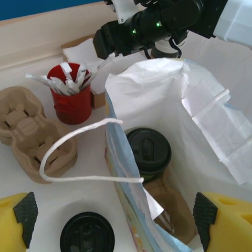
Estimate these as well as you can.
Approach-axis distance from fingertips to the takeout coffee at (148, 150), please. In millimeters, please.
Projected onto the approach axis, the distance from the fingertips to the takeout coffee at (148, 150) comes to 230 mm.
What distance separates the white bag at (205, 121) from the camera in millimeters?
The distance between the camera and the white bag at (205, 121) comes out to 267 mm.
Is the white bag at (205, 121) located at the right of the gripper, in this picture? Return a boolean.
true
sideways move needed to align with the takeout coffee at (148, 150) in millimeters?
Measured sideways from the fingers, the position of the takeout coffee at (148, 150) is 60 mm to the right.
